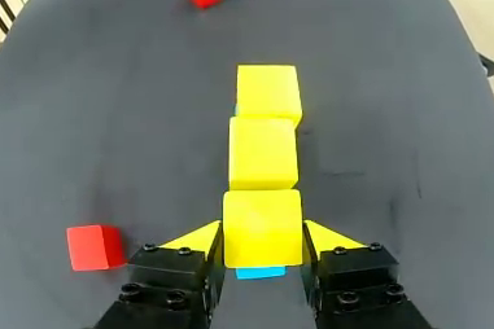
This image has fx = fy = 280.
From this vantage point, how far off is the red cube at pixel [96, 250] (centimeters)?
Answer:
roughly 13.5 cm
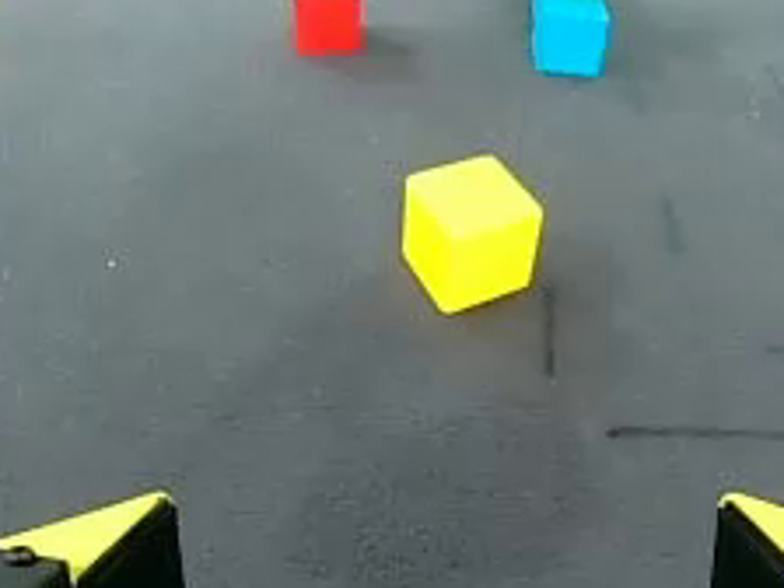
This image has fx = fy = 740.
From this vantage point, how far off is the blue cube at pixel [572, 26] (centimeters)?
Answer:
roughly 32.1 cm
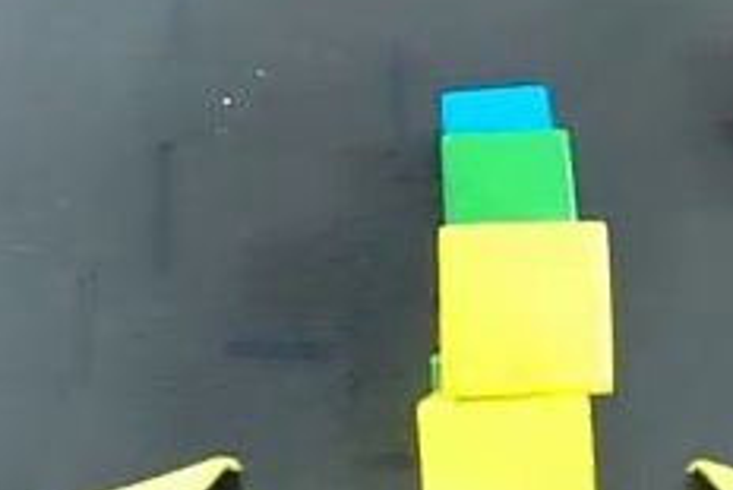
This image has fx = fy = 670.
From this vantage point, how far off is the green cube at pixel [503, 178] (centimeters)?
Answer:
roughly 15.1 cm
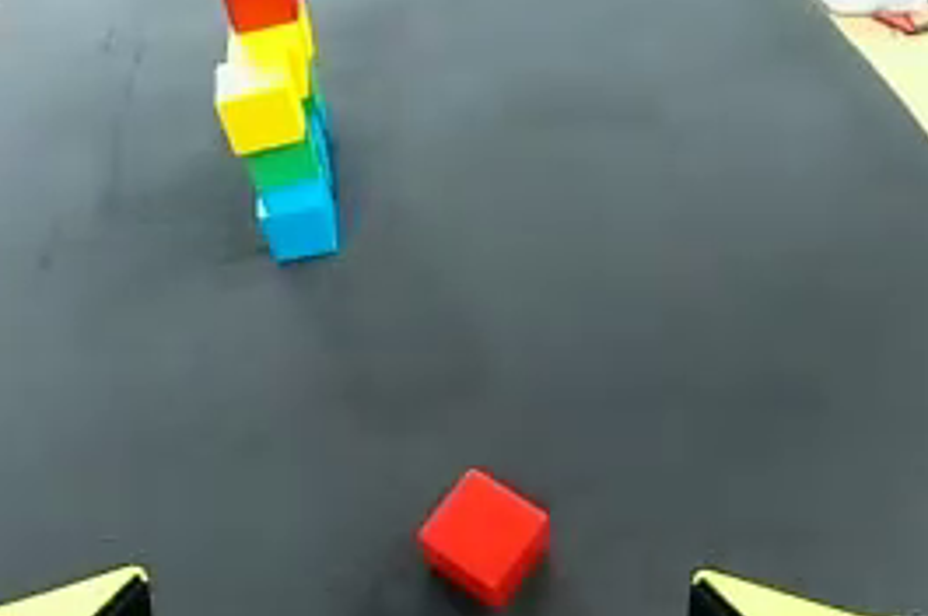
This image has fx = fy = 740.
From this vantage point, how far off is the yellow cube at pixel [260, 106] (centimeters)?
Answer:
roughly 28.4 cm
